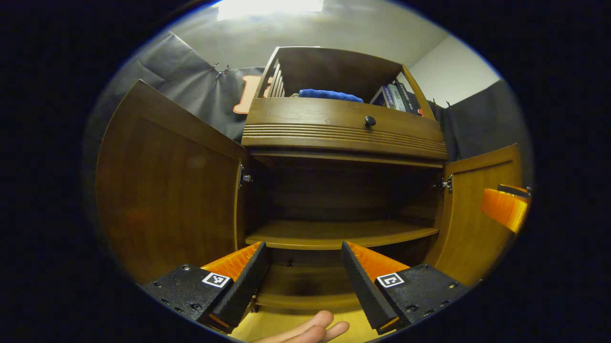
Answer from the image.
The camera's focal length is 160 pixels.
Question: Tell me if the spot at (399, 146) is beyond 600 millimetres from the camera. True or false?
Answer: False.

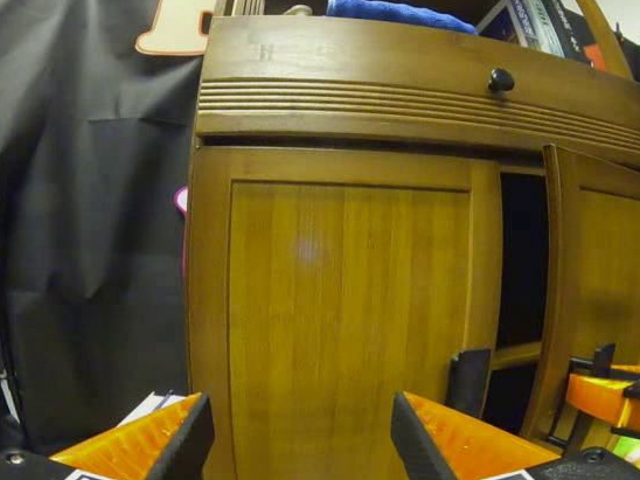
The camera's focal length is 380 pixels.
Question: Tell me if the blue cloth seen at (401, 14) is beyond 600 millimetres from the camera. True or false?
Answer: False.

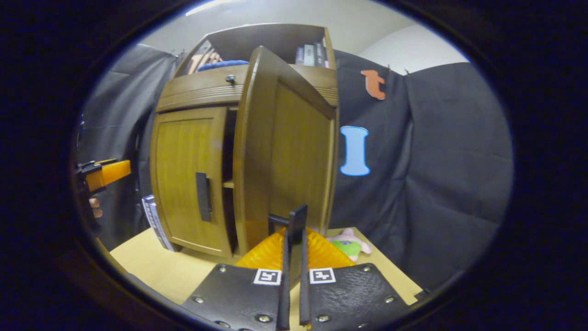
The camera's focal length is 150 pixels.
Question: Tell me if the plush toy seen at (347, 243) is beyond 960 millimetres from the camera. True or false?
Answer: False.

